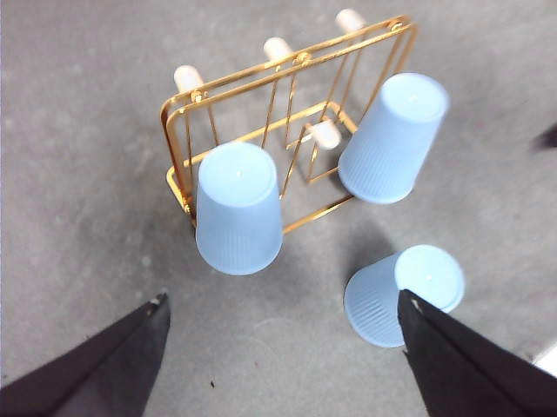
[request] Follow the gripper's pointing line: does it get within 30 mm of the blue cup seen at (238, 232)? Write 1 for yes and 0 for no.
[reply] 0
